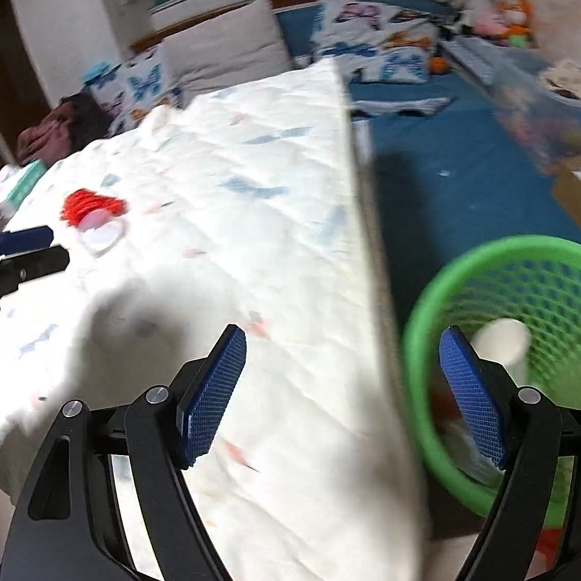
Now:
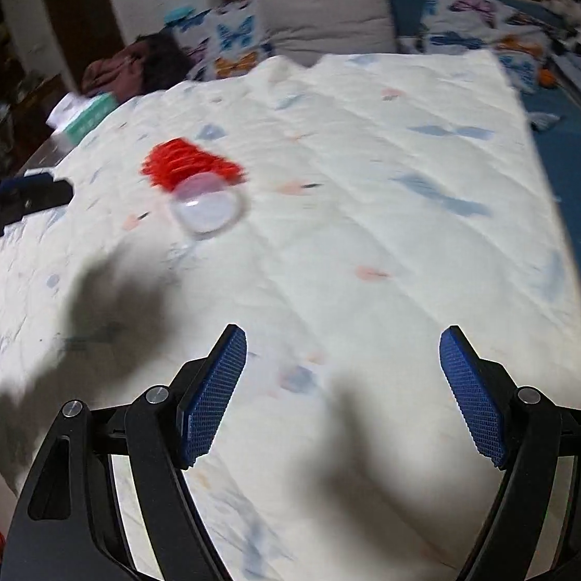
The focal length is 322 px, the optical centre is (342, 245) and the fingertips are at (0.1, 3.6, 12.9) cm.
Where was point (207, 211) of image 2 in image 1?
[101, 237]
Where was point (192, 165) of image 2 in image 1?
[90, 206]
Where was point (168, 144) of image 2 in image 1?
[74, 194]
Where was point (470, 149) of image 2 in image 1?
[288, 146]
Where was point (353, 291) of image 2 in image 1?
[181, 267]
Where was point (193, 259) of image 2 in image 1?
[93, 271]
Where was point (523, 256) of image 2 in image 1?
[307, 217]
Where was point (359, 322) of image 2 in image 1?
[184, 287]
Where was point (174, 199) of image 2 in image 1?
[80, 233]
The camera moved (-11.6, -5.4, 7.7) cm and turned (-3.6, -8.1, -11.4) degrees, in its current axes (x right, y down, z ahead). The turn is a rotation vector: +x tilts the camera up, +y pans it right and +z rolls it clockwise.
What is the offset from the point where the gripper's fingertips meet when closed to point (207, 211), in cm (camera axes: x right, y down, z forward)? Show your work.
Same point in image 1: (101, 237)
Lens distortion: too large to triangulate
Estimated depth ~ 26.9 cm
Right of the camera ~ -12.1 cm
Down from the camera ~ -3.0 cm
Offset = (right, down, depth) - fingertips = (-12.1, -3.0, 26.9) - (0.1, 3.6, 12.9) = (-12.2, -6.6, 14.0) cm
Would closing now pinch that exact spot? no
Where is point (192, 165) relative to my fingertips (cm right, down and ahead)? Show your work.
Same point in image 1: (90, 206)
Lens distortion: too large to triangulate
Estimated depth ~ 26.9 cm
Right of the camera ~ -14.0 cm
Down from the camera ~ -7.5 cm
Offset = (right, down, depth) - fingertips = (-14.0, -7.5, 26.9) - (0.1, 3.6, 12.9) = (-14.1, -11.1, 14.0) cm
Would closing now pinch that exact spot? no
